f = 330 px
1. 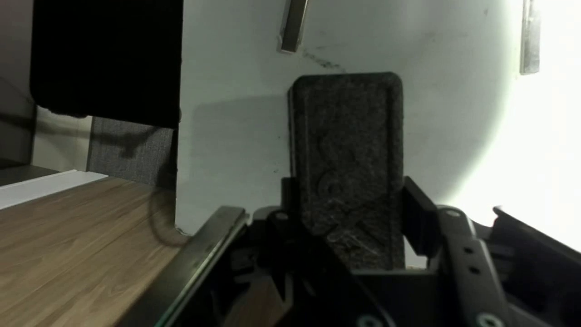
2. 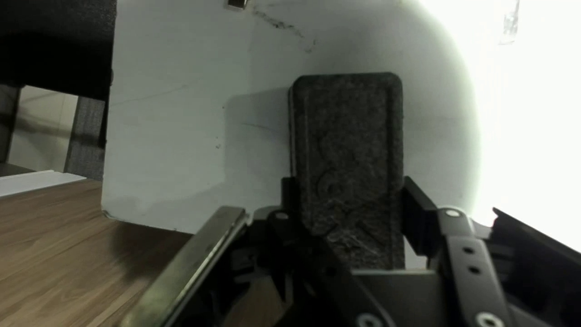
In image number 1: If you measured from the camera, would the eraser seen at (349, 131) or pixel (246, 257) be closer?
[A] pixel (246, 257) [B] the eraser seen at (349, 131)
[A]

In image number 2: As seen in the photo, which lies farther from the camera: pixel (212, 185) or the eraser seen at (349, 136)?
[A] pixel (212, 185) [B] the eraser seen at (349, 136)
[A]

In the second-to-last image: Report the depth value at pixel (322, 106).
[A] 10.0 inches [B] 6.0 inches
[B]

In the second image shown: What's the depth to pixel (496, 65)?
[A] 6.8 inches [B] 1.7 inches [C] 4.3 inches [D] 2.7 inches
[A]

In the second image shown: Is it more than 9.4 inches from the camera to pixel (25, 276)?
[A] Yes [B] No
[A]

